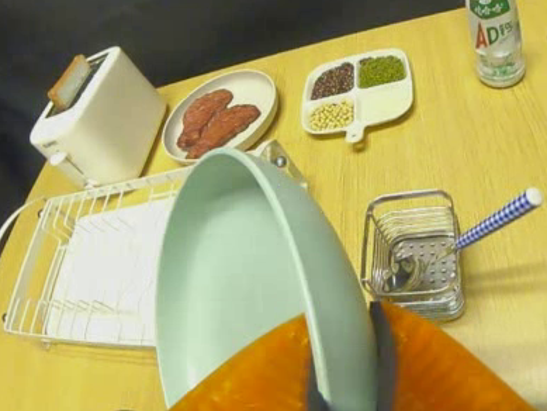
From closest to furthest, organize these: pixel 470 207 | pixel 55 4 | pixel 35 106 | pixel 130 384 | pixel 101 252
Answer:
pixel 470 207, pixel 130 384, pixel 101 252, pixel 55 4, pixel 35 106

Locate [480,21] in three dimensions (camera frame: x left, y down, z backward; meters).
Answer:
(-0.217, -0.221, -0.417)

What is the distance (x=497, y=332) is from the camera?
0.342 meters

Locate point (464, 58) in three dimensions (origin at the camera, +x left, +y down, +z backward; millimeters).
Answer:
(-251, -220, -541)

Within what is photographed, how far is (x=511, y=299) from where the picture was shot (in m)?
0.351

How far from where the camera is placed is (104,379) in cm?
49.9

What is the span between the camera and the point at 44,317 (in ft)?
1.971

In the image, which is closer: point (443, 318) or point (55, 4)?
point (443, 318)

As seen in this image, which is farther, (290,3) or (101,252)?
(290,3)

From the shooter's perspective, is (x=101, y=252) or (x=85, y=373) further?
(x=101, y=252)

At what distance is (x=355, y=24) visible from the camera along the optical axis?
77.7 cm

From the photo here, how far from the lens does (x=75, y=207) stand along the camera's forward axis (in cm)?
71.1

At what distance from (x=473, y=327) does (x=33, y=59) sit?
1021 millimetres

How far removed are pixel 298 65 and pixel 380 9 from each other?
216 millimetres

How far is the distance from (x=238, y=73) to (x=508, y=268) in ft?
1.792

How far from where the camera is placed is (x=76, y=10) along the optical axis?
79.5cm

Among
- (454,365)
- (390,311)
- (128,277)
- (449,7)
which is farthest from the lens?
(449,7)

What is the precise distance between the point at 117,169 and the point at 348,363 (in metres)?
0.630

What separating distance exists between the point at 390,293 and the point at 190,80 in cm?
63.7

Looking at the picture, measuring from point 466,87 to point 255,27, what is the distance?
0.464 m

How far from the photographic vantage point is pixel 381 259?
15.97 inches

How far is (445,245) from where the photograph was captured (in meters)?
0.398

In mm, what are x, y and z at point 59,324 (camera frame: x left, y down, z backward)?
(302, 200, -579)
